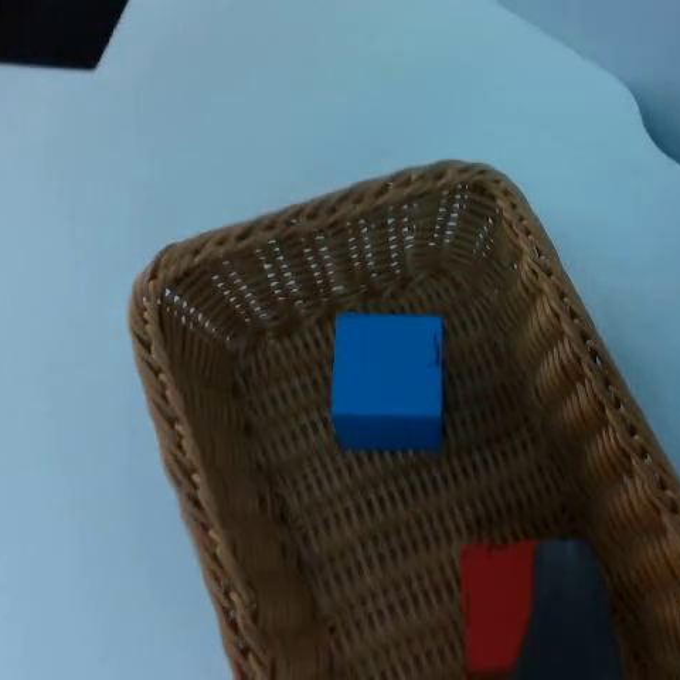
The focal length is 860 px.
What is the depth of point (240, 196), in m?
0.492
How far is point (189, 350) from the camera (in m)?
0.405
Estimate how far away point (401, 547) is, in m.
0.410
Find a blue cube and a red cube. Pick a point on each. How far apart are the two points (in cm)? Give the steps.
Blue cube: at (390, 380), depth ≈ 38.3 cm
Red cube: at (493, 601), depth ≈ 34.9 cm
Difference across the image ≈ 9.9 cm
Depth difference = 38.3 - 34.9 = 3.4 cm
Total distance = √(difference across the image² + depth difference²) = √(9.9² + 3.4²) = 10.5 cm
